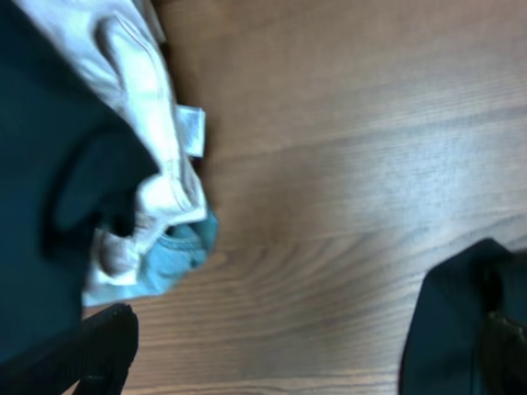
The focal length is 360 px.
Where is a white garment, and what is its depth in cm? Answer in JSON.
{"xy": [97, 31], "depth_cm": 24.9}
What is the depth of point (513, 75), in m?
0.31
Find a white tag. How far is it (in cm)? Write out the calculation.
Pixel: (190, 114)
Edges: (191, 106), (191, 155)
Span in pixels = 155 - 106 = 49 px
Real span ≈ 3.9 cm
Depth = focal length × real span / span in pixels = 360 × 3.9 / 49 = 28.7 cm
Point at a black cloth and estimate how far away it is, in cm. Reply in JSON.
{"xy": [56, 162], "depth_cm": 21.0}
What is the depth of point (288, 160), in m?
0.33
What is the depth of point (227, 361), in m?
0.34
